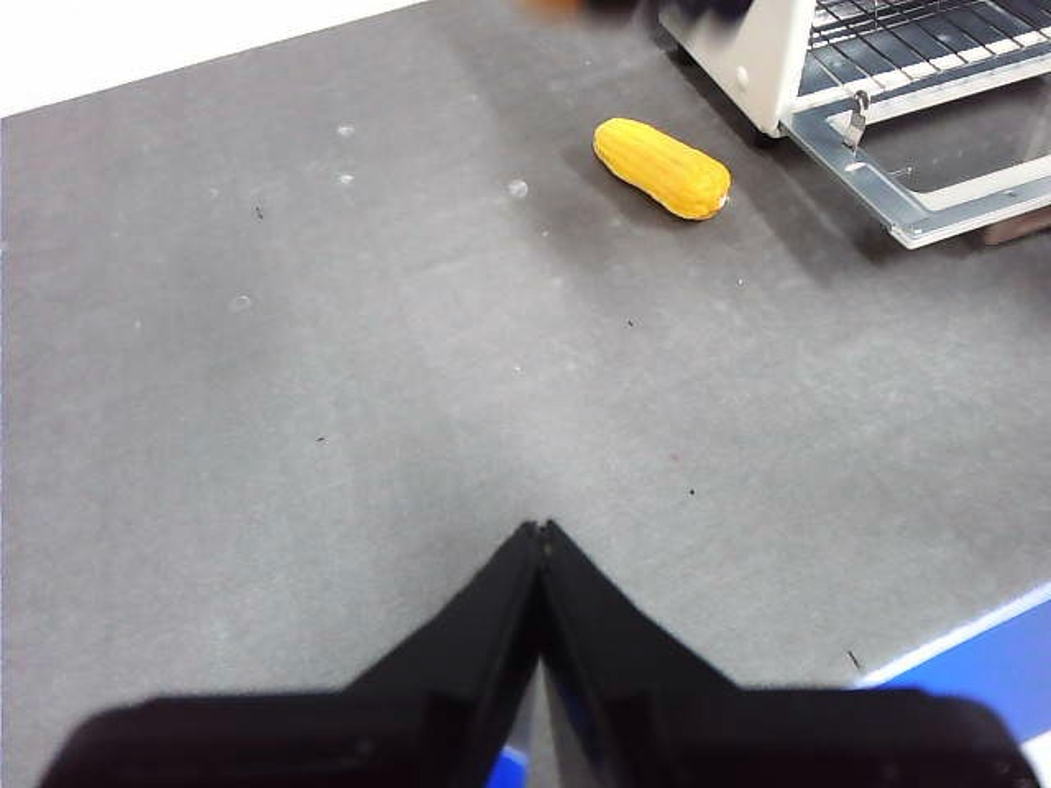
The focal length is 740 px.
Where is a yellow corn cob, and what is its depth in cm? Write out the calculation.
Position in the image: (680, 176)
Endpoints: (645, 191), (675, 140)
Span in the image = sqrt((675 - 645)^2 + (191 - 140)^2) = 59 px
Actual span: about 4.2 cm
Distance = focal length * actual span / span in the image = 740 * 4.2 / 59 = 52.7 cm
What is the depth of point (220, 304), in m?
0.550
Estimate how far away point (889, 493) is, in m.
0.412
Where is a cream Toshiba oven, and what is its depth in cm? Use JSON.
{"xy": [856, 77], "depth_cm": 59.4}
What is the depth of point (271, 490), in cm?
44.8
